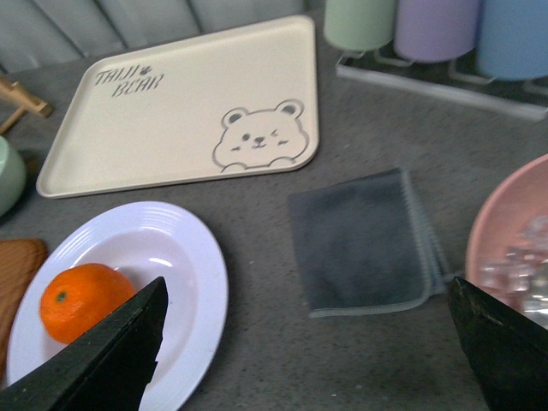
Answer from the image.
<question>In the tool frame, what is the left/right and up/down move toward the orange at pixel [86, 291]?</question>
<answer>Translate 167 millimetres left and 134 millimetres down.</answer>
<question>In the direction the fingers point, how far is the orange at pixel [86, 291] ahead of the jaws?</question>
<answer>That'd be 137 millimetres.</answer>
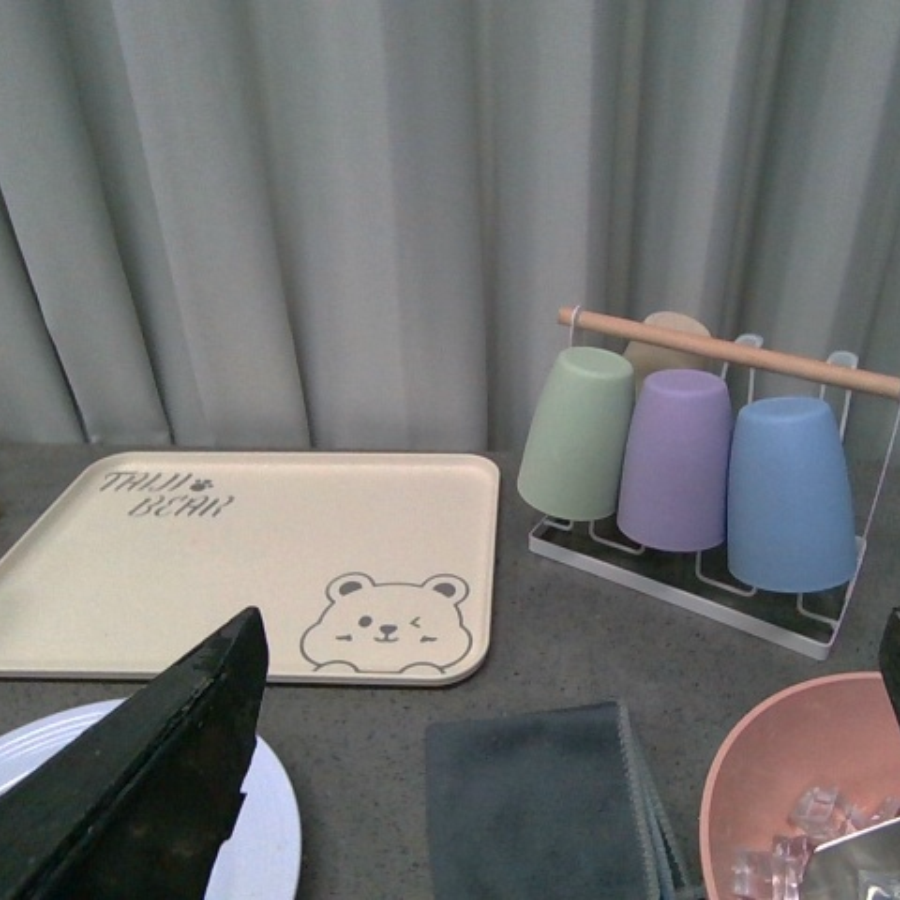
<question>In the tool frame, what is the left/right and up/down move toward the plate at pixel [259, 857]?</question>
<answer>Translate 122 millimetres left and 273 millimetres down.</answer>
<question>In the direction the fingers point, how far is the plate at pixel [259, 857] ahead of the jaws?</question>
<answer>That'd be 135 millimetres.</answer>
